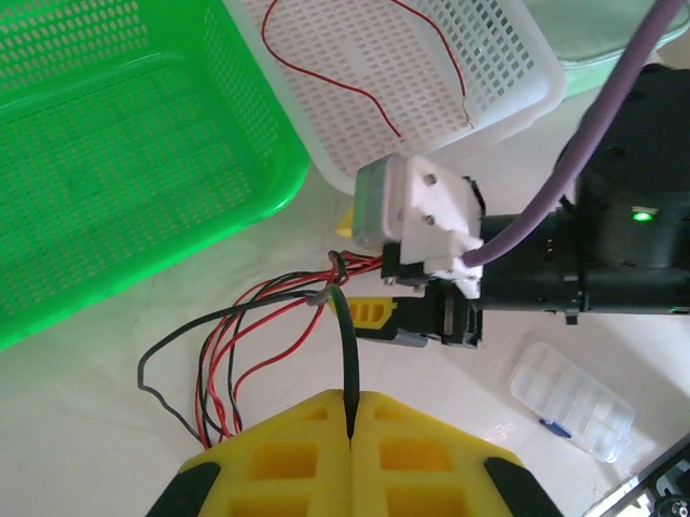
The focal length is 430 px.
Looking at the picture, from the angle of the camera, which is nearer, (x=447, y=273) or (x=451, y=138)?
(x=447, y=273)

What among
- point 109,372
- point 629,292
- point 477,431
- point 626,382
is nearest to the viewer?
point 629,292

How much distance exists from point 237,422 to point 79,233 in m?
0.225

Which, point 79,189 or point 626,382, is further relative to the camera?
point 626,382

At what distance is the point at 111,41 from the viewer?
40.3 cm

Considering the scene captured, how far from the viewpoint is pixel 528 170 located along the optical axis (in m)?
0.497

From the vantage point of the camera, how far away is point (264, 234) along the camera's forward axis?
42.2 cm

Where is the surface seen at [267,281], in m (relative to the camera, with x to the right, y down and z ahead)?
(-0.074, 0.022, 0.402)

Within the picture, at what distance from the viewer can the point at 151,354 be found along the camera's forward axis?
0.380m

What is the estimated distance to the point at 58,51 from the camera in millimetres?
385

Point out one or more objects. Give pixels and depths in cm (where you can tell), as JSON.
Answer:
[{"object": "black cable", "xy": [347, 345]}, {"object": "white basket", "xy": [512, 65], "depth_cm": 43.1}]

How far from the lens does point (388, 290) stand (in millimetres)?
433

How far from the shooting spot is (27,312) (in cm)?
28.1

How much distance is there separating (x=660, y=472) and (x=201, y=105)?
2.016 feet

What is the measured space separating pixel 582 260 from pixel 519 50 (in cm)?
30.3

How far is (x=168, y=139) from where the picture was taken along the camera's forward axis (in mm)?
420

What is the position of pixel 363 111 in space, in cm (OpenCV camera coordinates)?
(2.0, -16.1, 46.4)

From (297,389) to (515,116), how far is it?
321 millimetres
